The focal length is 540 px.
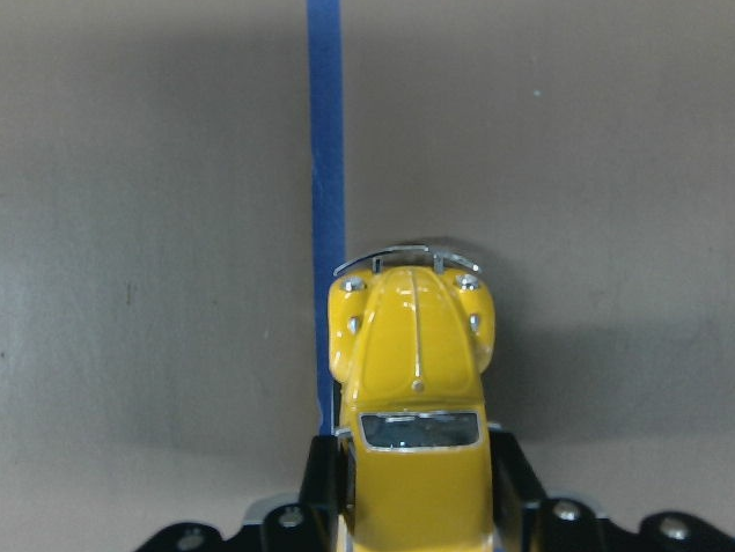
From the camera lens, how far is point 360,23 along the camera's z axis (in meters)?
0.167

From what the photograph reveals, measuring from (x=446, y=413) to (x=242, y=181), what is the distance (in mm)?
93

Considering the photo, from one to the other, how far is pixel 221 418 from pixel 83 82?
0.370 feet

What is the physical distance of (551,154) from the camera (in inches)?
6.81

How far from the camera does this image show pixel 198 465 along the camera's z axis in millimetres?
175

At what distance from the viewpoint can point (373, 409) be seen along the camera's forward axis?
0.139 m

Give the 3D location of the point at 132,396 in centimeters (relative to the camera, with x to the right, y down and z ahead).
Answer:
(-7.5, 3.9, 17.2)

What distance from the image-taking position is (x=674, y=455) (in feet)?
0.598

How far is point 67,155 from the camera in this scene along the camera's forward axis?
0.166m

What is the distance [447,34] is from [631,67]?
0.199 ft

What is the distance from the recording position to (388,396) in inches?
5.49

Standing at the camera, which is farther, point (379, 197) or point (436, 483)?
point (379, 197)

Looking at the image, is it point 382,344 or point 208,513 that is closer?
point 382,344

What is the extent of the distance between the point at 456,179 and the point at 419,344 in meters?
0.059

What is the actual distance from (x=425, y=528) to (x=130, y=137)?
141mm

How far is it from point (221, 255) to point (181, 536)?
0.289ft

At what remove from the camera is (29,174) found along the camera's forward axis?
0.544ft

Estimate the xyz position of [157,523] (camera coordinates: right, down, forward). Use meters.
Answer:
(-0.069, 0.081, 0.175)

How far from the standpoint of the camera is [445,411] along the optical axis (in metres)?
0.138

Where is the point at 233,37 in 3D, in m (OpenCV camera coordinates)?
(-0.041, -0.073, 0.166)
